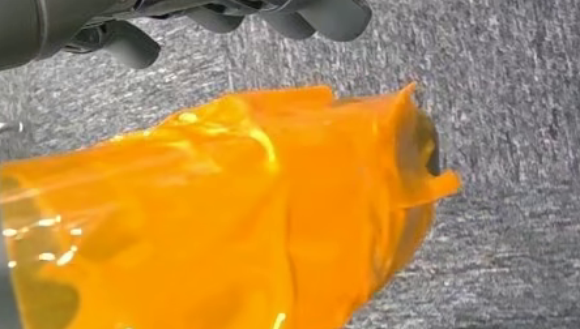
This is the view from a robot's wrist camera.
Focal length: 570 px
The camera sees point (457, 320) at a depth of 60.0 cm.
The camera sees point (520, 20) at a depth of 57.9 cm.
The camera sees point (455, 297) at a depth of 60.2 cm.
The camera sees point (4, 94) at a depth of 103.5 cm.
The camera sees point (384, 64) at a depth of 64.9 cm.
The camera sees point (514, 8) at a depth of 58.3 cm.
